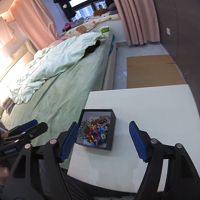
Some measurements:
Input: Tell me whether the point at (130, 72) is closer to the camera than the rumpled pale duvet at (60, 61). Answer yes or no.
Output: no
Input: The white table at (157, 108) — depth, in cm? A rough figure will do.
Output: 28
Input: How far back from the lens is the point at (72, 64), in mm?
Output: 696
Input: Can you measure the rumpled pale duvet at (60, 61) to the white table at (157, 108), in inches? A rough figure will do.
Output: 30
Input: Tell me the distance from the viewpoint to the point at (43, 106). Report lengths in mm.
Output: 526
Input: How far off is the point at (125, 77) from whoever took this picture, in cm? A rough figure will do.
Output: 106
